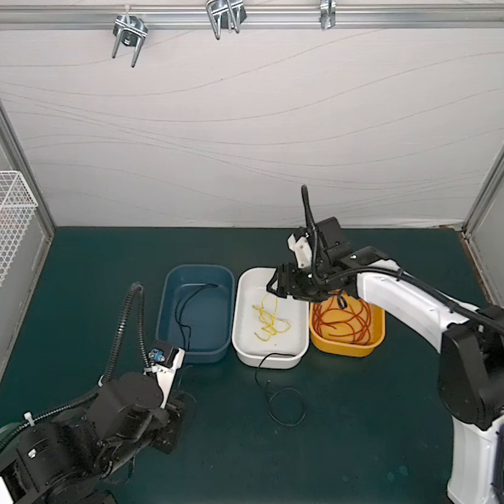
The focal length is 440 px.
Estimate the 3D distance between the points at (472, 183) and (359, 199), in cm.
29.3
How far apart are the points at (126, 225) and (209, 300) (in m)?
0.409
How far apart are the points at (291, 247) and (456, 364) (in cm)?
44.5
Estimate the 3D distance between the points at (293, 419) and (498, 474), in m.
0.374
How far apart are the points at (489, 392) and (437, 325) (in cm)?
9.7
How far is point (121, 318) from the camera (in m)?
0.485
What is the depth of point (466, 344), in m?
0.521
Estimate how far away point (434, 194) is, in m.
1.189
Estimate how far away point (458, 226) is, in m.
1.288
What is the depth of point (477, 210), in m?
1.209
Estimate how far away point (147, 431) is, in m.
0.526
